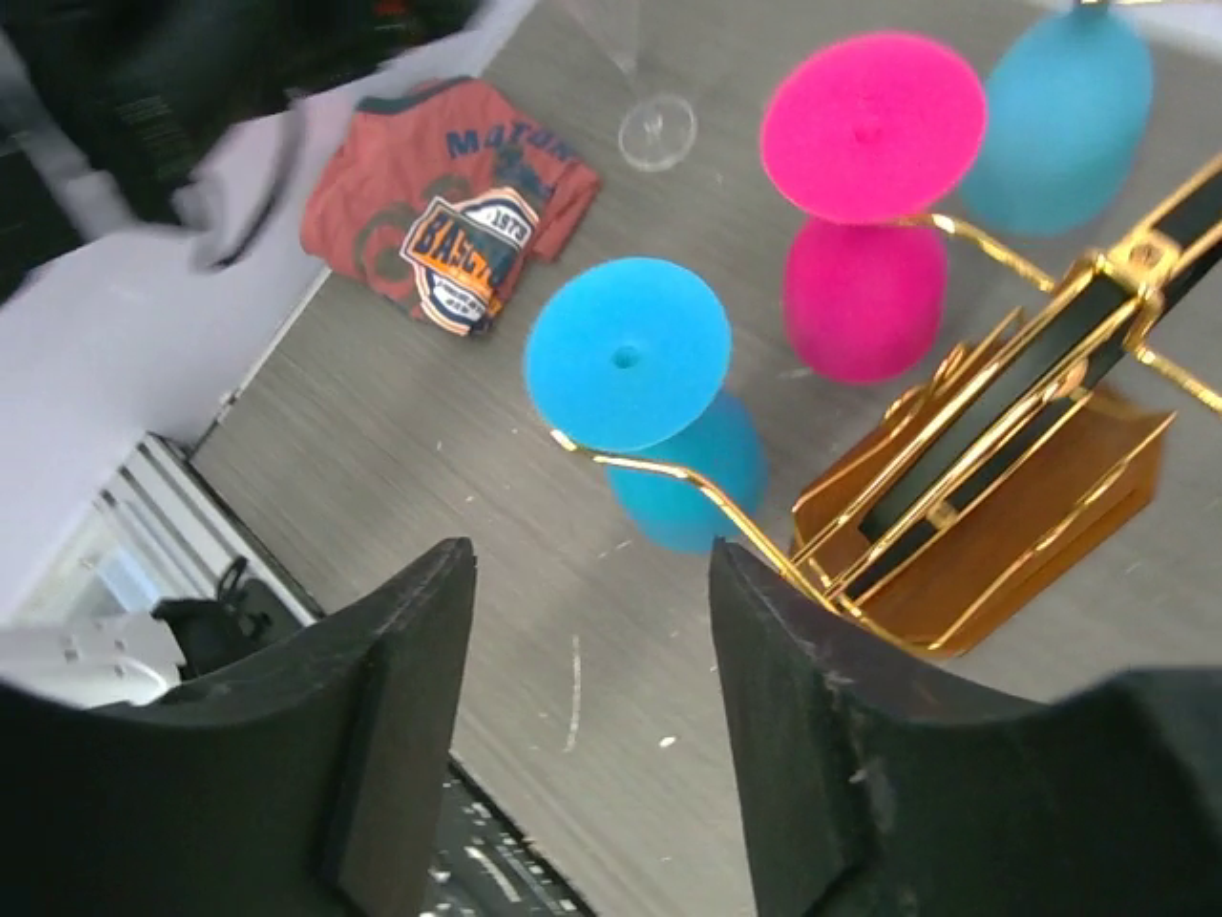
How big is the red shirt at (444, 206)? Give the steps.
Real size ≈ 20.1 cm
Opposite edges: (393, 298), (505, 100)
Size in pixels = √((505 - 393)² + (298 - 100)²) = 227 px
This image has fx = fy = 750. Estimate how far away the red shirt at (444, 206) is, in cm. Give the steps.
Depth = focal length × real size / size in pixels = 750 × 20.1 / 227 = 66.4 cm
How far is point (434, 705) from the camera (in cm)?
11.9
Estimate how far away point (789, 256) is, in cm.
37.1
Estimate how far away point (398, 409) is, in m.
0.645
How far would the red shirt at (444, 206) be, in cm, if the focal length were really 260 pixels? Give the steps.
Depth = focal length × real size / size in pixels = 260 × 20.1 / 227 = 23.0 cm
